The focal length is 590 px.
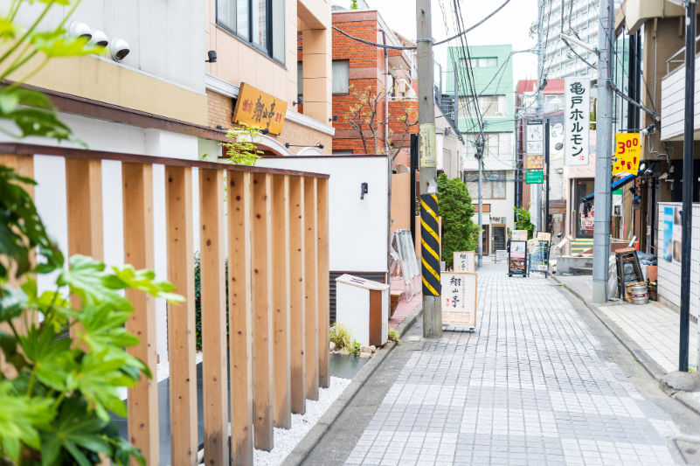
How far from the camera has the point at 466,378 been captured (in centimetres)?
748

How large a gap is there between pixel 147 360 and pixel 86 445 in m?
2.10

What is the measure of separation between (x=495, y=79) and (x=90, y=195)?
56.3 metres

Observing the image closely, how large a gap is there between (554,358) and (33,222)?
26.9 ft

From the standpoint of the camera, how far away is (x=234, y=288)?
4.64 metres

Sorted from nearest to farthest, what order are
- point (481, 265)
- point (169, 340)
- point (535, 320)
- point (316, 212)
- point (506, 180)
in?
1. point (169, 340)
2. point (316, 212)
3. point (535, 320)
4. point (481, 265)
5. point (506, 180)

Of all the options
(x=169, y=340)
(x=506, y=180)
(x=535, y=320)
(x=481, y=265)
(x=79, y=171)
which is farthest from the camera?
(x=506, y=180)

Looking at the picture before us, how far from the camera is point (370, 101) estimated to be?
24922mm

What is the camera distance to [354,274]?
36.7 ft

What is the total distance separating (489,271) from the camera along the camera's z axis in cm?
2728

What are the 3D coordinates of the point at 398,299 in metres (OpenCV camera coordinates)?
(0.97, 1.34, 12.02)

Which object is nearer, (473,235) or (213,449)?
(213,449)

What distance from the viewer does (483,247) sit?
54.2 meters

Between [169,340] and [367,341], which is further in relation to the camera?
[367,341]

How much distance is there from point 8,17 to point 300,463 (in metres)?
4.18

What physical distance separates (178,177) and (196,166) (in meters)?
0.14

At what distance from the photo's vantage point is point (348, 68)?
1013 inches

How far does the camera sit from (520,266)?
23.5 m

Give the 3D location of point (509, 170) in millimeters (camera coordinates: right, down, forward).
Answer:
(14355, -5679, 53656)

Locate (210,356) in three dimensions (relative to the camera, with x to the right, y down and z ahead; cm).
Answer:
(-101, 89, 430)

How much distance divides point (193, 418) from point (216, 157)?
7.04m

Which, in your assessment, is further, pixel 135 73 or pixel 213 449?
pixel 135 73

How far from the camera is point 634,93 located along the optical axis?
20578mm
